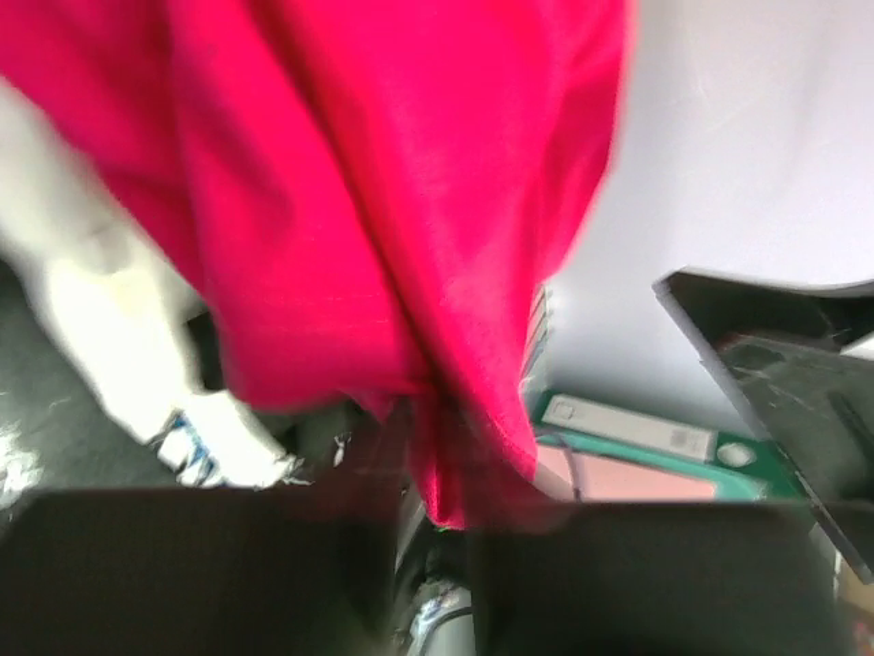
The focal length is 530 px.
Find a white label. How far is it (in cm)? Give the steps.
Pixel: (590, 417)
Edge pixels: (548, 407), (712, 448)
Span in pixels = √((712 - 548)² + (448 - 407)²) = 169 px
Physical span ≈ 19.2 cm
Distance from the camera = focal length · physical span / span in pixels = 530 · 19.2 / 169 = 60.2 cm
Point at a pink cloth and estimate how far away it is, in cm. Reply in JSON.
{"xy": [365, 176], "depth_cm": 13.4}
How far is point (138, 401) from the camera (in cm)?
19.0
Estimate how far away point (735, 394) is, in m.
0.159
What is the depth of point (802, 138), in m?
0.423
